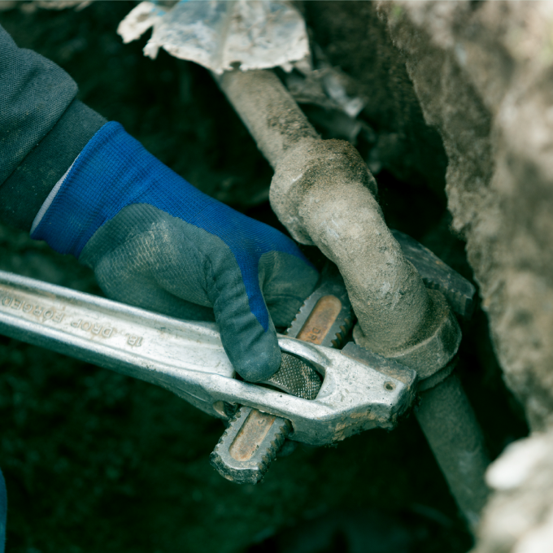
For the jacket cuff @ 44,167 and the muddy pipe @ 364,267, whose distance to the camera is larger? jacket cuff
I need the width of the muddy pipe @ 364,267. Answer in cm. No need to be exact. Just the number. 4
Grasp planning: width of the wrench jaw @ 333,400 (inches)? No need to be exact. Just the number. 2
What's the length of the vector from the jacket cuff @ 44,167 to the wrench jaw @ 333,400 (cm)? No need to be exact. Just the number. 24
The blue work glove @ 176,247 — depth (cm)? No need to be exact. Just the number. 39
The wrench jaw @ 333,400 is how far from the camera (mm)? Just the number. 358
